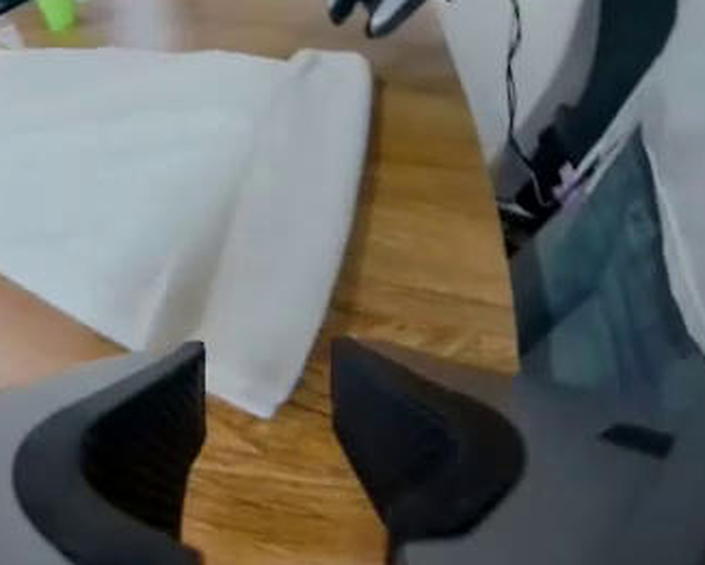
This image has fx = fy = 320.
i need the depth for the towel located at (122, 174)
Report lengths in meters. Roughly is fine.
Roughly 0.18 meters from the viewpoint.
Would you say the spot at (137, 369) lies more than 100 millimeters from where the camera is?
no
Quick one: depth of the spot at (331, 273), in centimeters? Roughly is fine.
19 centimeters from the camera.
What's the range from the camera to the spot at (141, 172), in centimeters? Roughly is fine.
The camera is 19 centimeters from the spot at (141, 172).
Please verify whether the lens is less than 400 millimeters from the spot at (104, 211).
yes
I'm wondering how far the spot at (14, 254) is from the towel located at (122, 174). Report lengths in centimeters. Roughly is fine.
About 10 centimeters.
